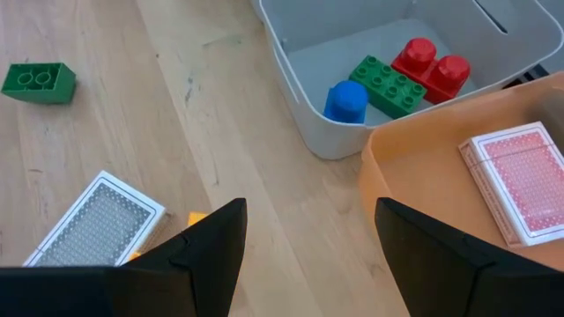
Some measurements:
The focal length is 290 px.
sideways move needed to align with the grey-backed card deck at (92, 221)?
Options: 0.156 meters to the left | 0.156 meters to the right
0.156 meters to the left

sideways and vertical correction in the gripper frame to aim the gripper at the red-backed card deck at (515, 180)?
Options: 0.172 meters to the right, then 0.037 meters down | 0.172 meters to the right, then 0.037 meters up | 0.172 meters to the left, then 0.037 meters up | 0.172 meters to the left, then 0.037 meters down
0.172 meters to the right, then 0.037 meters down

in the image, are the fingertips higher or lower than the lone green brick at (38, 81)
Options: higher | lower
lower

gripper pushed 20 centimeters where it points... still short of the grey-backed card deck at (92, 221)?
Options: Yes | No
No

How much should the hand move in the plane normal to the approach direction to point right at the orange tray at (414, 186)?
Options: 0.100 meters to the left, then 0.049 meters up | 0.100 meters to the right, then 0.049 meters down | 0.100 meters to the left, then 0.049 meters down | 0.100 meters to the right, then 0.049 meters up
0.100 meters to the right, then 0.049 meters down

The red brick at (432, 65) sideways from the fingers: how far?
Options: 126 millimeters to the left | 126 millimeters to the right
126 millimeters to the right

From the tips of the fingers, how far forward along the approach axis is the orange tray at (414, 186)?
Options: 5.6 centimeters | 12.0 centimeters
12.0 centimeters

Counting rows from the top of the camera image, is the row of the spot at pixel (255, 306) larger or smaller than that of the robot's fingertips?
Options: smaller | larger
larger

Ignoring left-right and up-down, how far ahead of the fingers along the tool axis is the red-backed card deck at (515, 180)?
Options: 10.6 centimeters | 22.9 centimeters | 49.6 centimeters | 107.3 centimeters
10.6 centimeters

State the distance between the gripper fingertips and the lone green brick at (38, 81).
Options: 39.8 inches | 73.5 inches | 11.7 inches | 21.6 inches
11.7 inches

